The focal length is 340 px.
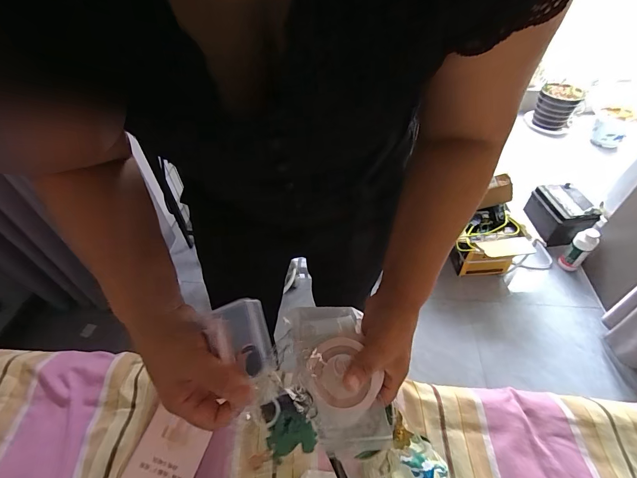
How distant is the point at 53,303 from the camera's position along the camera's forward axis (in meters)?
1.236

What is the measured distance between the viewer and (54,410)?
0.529m

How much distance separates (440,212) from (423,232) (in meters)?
0.026

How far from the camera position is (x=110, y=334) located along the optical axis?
46.74 inches

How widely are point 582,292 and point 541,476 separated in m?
1.085

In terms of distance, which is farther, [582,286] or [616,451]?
[582,286]

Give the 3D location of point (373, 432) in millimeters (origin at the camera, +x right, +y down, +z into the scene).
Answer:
(58, 207, 359)

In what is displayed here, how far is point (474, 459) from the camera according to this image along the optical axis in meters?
0.467

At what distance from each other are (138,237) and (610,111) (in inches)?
101.46

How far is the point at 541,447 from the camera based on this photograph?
0.477 meters

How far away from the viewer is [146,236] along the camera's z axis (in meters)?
0.336

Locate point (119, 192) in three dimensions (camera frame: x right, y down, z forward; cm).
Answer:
(-19.8, -4.6, 33.4)

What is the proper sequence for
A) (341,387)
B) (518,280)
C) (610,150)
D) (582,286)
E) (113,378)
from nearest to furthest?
(341,387), (113,378), (582,286), (518,280), (610,150)

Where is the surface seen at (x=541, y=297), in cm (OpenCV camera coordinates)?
(89.2, 23.3, 134.0)

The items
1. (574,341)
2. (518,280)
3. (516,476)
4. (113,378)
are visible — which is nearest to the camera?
(516,476)

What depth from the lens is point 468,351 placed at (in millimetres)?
1164

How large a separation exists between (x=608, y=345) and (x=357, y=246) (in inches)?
43.97

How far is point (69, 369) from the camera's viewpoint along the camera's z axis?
574 mm

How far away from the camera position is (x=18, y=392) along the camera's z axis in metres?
0.555

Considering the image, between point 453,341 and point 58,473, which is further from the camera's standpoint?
point 453,341

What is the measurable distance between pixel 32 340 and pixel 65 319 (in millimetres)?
119

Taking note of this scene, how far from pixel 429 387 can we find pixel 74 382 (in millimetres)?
584

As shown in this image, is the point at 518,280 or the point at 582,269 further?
the point at 518,280
